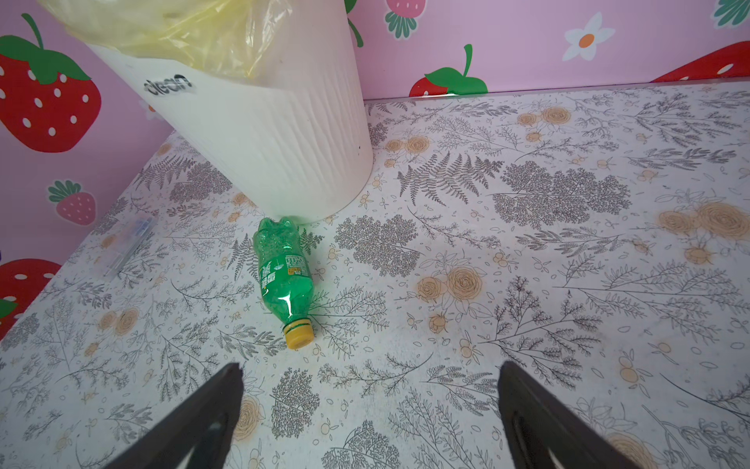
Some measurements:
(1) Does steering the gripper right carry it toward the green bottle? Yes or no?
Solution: no
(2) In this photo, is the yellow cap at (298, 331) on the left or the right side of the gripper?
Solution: left
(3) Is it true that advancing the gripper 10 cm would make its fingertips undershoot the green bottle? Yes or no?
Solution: yes
